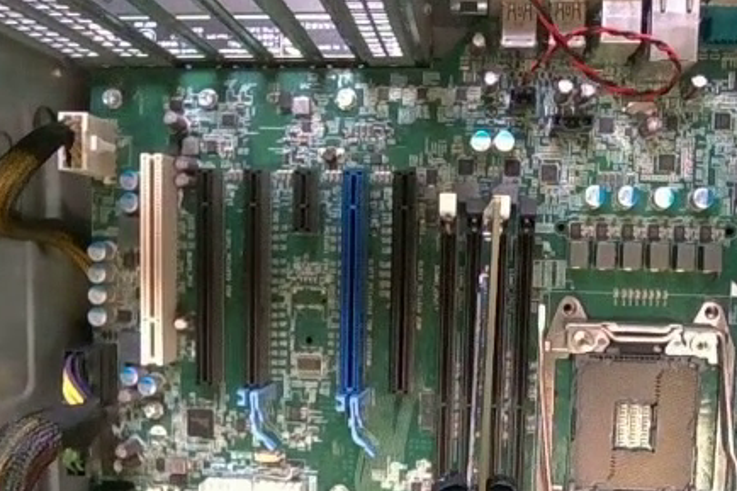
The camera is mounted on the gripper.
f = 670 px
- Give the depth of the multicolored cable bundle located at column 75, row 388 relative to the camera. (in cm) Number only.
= 25.3
